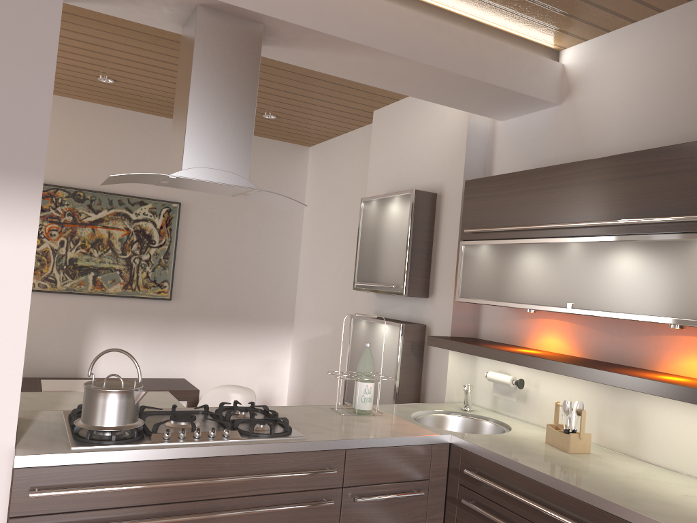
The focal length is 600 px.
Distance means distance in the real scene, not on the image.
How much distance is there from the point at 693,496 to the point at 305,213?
157 inches

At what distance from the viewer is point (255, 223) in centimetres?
525

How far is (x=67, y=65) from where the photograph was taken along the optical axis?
12.4 ft

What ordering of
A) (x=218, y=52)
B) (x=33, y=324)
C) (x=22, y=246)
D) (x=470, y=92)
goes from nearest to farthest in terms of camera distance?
(x=22, y=246) → (x=218, y=52) → (x=470, y=92) → (x=33, y=324)

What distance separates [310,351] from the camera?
5.06m

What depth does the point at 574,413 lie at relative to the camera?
2412 millimetres

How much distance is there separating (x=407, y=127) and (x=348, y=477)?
2.27 metres

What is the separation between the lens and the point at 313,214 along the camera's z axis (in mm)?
5284

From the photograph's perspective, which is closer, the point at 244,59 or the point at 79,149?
the point at 244,59

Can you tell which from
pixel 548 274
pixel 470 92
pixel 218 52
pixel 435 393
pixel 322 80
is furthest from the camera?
pixel 322 80

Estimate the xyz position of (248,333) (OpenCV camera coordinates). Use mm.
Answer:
(-864, 622, 5229)

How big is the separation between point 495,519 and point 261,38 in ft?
6.45

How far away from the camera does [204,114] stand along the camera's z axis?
2.16 meters

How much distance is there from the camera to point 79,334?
4597 mm

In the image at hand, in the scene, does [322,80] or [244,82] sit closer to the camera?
[244,82]

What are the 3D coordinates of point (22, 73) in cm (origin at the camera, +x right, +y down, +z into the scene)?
(-98, -57, 182)

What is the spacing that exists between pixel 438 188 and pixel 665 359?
155cm

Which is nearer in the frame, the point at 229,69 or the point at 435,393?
the point at 229,69

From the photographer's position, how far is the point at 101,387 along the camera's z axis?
6.49 ft

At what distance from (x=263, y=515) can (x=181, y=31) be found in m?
1.87

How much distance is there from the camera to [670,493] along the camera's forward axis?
1.95 meters

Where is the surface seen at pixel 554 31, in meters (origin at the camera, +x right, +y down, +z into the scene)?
(0.93, -1.03, 2.72)

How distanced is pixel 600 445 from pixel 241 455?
1485 mm
